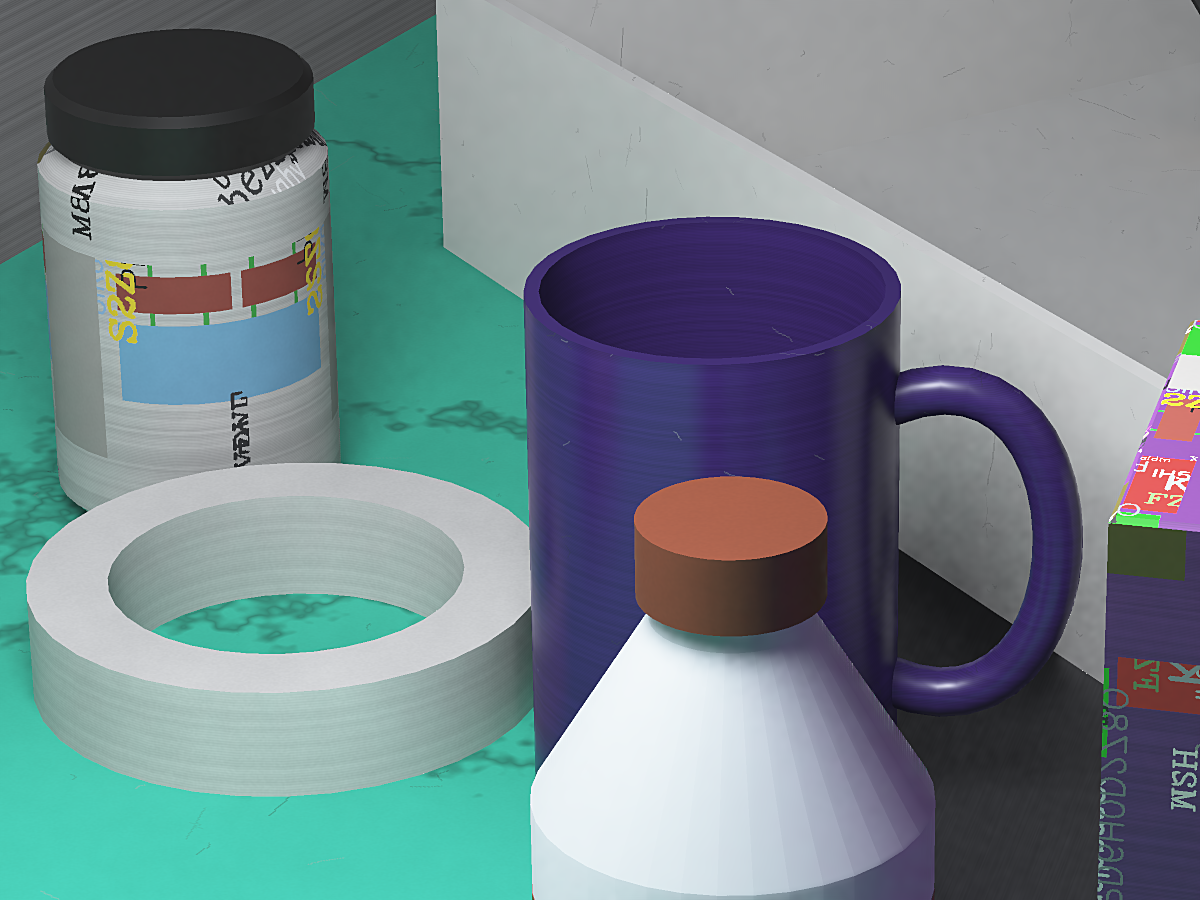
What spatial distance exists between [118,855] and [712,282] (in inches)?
6.56

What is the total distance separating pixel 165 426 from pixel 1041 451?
23.2 centimetres

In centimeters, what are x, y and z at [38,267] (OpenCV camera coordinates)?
(-14.4, -4.7, 128.8)

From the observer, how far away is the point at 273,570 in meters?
1.112

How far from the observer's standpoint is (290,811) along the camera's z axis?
1.025 m

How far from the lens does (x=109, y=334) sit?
1.117 m

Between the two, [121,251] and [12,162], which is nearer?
[121,251]

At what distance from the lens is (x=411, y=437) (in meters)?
1.190

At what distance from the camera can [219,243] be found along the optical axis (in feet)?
3.625

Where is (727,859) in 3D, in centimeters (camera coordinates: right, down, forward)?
(2.0, 6.3, 77.0)

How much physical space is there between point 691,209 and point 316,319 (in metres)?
0.101

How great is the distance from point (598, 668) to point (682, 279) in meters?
0.086

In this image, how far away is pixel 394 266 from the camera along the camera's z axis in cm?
128.5

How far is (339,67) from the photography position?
1652mm

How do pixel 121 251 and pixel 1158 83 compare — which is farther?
pixel 1158 83

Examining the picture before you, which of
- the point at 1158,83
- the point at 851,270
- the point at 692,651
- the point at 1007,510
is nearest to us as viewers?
the point at 692,651

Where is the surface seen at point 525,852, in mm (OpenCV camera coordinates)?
(-15, 81, 1008)

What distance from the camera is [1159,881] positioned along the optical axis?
28.17 inches

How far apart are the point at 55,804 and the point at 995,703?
0.635 feet

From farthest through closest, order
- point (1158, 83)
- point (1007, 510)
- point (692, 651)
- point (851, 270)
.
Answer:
point (1158, 83)
point (1007, 510)
point (851, 270)
point (692, 651)

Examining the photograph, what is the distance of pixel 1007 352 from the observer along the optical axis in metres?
1.072

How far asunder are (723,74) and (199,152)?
0.251m

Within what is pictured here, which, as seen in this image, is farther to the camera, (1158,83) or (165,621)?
(1158,83)
